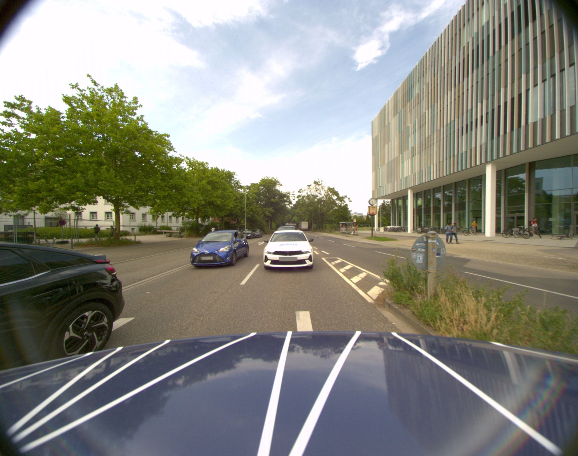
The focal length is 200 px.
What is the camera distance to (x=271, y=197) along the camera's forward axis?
54074mm

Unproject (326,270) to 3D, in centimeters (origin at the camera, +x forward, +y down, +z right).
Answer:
(758, 152, 134)

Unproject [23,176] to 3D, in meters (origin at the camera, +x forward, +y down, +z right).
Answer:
(11.17, -2.97, -14.66)

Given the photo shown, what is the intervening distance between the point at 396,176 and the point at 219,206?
33.7 m

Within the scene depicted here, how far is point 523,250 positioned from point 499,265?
630 cm

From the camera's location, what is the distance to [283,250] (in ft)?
23.4

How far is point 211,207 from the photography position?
27.4 meters

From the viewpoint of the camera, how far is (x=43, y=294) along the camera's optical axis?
2108 millimetres

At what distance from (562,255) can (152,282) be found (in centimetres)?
1890

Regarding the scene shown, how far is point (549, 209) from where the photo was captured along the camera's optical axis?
20788 millimetres

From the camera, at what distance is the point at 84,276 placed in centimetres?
263

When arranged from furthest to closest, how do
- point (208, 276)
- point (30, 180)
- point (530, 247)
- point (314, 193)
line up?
1. point (314, 193)
2. point (530, 247)
3. point (30, 180)
4. point (208, 276)

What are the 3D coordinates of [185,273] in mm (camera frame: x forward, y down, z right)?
(7852, 1675, -4034)

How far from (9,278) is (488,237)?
100ft

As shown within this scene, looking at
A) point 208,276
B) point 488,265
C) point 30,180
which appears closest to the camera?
point 208,276

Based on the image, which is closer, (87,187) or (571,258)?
(571,258)

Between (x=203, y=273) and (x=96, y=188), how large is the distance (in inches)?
416

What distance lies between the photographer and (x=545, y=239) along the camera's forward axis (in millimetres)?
17783

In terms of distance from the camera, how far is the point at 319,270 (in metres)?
7.64

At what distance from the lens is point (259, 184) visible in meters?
53.9

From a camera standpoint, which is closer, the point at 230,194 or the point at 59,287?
the point at 59,287

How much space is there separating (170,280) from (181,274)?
3.22 feet

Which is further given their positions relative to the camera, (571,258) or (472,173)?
(472,173)
